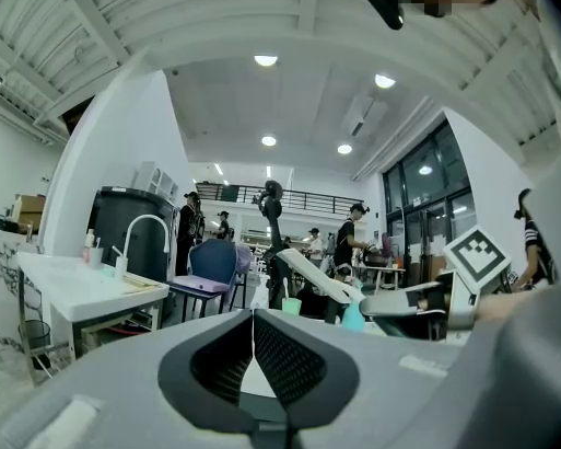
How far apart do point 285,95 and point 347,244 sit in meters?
4.49

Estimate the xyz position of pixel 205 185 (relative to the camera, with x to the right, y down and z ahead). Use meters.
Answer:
(-3.190, -1.698, 6.512)

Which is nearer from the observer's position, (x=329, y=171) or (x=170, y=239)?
(x=170, y=239)

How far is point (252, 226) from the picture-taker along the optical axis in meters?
6.50

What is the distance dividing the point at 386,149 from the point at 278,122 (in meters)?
3.78

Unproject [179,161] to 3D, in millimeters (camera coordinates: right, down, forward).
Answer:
(-2232, -1460, 3195)

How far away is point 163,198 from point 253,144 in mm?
5844

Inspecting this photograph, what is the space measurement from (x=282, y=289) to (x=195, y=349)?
0.70 m

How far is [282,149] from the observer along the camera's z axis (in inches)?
246.99

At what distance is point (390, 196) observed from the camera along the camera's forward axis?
18.956 ft

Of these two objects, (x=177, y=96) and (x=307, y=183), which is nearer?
(x=177, y=96)

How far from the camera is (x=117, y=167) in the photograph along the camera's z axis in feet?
4.85

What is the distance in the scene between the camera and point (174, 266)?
1.30 meters

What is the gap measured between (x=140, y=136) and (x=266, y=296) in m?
2.88

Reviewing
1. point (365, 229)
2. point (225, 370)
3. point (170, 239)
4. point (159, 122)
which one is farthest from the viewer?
point (365, 229)

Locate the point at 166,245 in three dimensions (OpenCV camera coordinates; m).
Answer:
(-0.571, 0.107, 0.712)

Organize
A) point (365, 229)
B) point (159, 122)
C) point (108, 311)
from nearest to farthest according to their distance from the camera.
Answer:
point (108, 311) → point (159, 122) → point (365, 229)

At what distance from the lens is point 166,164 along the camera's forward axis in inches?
105.65

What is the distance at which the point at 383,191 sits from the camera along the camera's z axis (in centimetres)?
604.7

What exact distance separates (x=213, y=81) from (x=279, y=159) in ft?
12.49

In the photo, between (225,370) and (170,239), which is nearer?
(225,370)

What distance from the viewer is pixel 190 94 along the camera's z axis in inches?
151.96

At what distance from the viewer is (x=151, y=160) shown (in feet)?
7.22
